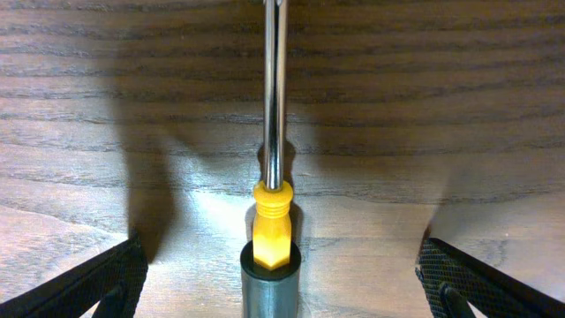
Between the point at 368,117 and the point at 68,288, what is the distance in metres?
0.080

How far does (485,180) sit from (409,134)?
30mm

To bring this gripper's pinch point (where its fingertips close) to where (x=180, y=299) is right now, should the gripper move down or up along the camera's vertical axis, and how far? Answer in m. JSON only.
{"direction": "down", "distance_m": 0.019}

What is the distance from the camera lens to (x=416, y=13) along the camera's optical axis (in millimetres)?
62

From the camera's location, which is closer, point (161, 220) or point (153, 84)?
point (153, 84)

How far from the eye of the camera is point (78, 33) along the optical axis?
0.064m

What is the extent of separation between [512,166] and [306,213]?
6.0 cm

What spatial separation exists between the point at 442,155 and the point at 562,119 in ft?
0.100

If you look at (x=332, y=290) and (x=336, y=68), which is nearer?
(x=336, y=68)

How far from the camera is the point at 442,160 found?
0.261 ft

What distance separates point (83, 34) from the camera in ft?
0.210

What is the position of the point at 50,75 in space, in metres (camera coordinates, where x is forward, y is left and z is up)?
(0.068, 0.055, 0.020)

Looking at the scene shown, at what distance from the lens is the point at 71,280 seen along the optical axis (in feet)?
0.212

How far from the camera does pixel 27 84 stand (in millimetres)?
69

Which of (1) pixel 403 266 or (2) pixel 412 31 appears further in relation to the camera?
(1) pixel 403 266

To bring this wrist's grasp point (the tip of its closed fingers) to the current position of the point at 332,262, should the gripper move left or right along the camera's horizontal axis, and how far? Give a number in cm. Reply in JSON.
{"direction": "right", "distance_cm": 1.8}

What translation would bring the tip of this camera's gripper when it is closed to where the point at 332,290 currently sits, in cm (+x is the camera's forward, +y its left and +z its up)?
(1.1, -2.0, -1.4)

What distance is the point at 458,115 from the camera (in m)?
0.073

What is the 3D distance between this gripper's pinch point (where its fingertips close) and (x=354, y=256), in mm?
26

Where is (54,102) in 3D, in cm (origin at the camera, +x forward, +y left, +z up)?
(7.1, 5.7, 1.4)

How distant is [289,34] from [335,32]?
0.034ft

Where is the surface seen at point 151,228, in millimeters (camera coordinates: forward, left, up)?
(92, 41, -23)

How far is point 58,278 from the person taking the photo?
6.5 cm

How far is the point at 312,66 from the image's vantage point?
0.068 metres

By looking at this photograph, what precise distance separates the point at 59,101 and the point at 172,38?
0.034m
